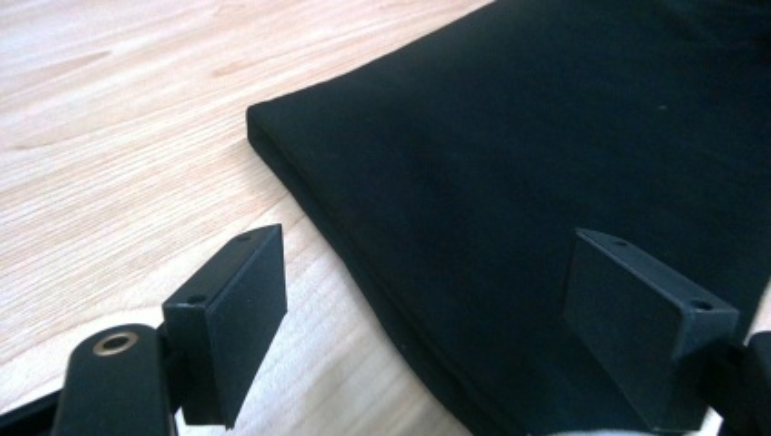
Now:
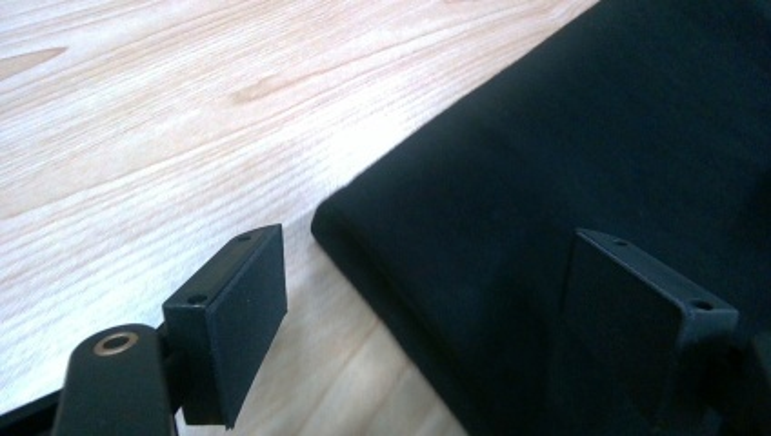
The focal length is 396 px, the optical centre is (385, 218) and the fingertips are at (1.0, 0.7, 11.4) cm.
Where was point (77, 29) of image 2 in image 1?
[119, 41]
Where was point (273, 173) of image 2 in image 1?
[232, 113]
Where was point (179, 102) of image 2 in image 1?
[177, 77]
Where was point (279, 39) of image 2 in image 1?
[250, 38]
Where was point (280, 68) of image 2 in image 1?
[248, 55]
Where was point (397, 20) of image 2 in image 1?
[339, 22]
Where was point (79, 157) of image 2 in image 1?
[110, 108]
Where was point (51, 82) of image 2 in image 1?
[100, 70]
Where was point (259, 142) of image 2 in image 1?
[225, 97]
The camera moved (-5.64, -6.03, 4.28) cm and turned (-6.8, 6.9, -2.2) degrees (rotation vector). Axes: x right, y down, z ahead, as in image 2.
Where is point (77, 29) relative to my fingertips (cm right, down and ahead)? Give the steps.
Match in image 1: (119, 41)
Lens distortion: small
Corrected for the turn = (119, 41) rotated by (6.8, -6.9, 2.2) degrees = (30, -54)
Disparity in y = -54 - 29 = -83 px
Pixels from centre = -54 - 218 = -272 px
Depth = (focal length * move down - pixels from centre * move ahead) / disparity = (396 * (-6.03) - (-272) * 4.28) / (-83) = (-2387.88 - (-1164.16)) / (-83) = -1223.72 / (-83) = 14.7 cm
Right of the camera = (x - centre x) * depth / focal length = (77 - 385) * 14.7 / 396 = -11.4 cm
Down from the camera = (y - centre y) * depth / focal length = (29 - 218) * 14.7 / 396 = -7.0 cm
Offset = (right, down, depth) - fingertips = (-11.4, -7.0, 14.7) - (1.0, 0.7, 11.4) = (-12.4, -7.7, 3.3) cm
Would the fingertips close on that exact spot? no
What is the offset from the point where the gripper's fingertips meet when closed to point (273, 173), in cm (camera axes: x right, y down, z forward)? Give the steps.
Match in image 1: (232, 113)
Lens distortion: small
Corrected for the turn = (232, 113) rotated by (6.8, -6.9, 2.2) degrees = (172, 45)
Disparity in y = 45 - 173 = -128 px
Pixels from centre = 45 - 218 = -173 px
Depth = (focal length * move down - pixels from centre * move ahead) / disparity = (396 * (-6.03) - (-173) * 4.28) / (-128) = (-2387.88 - (-740.44)) / (-128) = -1647.44 / (-128) = 12.9 cm
Right of the camera = (x - centre x) * depth / focal length = (273 - 385) * 12.9 / 396 = -3.6 cm
Down from the camera = (y - centre y) * depth / focal length = (173 - 218) * 12.9 / 396 = -1.5 cm
Offset = (right, down, depth) - fingertips = (-3.6, -1.5, 12.9) - (1.0, 0.7, 11.4) = (-4.6, -2.2, 1.5) cm
Would the fingertips close on that exact spot? no
